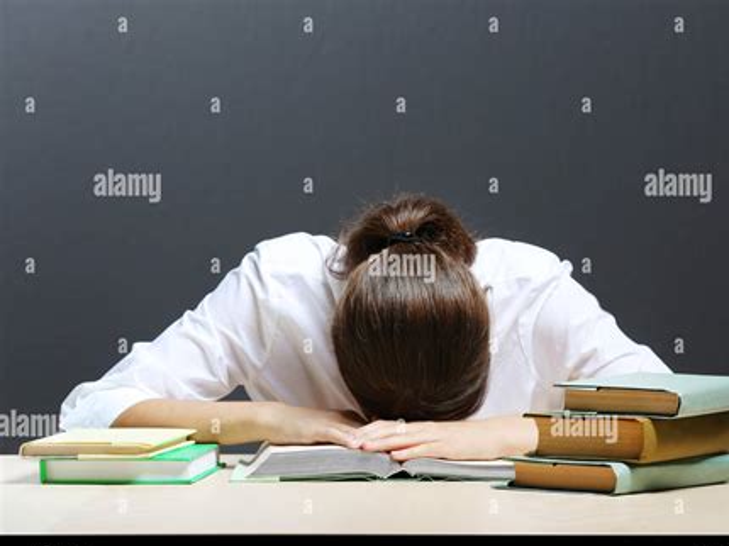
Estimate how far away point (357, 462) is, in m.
2.149
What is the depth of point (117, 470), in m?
2.119
